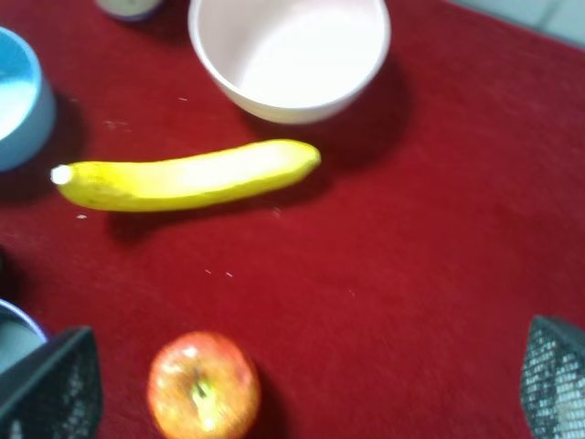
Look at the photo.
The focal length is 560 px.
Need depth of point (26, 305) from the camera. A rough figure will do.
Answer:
Estimated at 17 in.
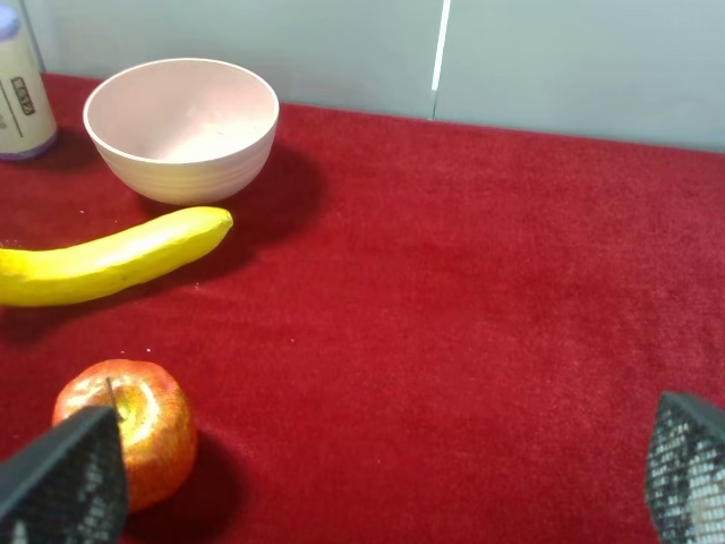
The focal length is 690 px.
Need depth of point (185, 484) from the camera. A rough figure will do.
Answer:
Estimated at 16 in.
